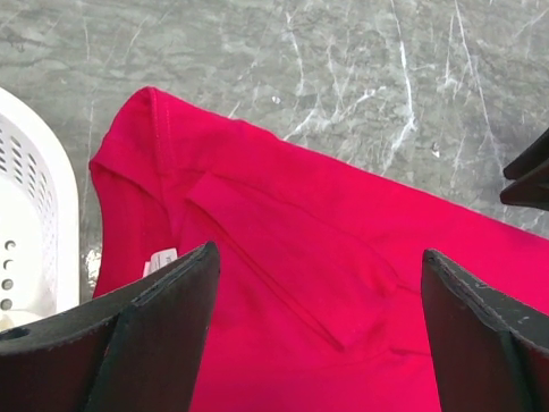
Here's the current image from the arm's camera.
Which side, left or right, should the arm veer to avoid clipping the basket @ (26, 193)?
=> Right
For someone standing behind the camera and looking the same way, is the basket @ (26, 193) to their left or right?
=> Left
